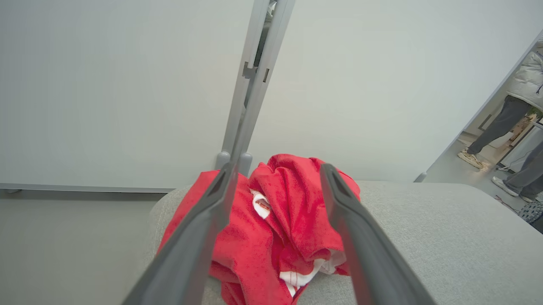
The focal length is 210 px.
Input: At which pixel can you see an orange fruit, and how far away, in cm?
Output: not visible
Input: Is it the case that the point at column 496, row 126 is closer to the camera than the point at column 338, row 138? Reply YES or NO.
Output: NO
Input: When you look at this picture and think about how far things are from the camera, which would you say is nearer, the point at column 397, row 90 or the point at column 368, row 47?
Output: the point at column 368, row 47
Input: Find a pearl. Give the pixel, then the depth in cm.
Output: not in frame
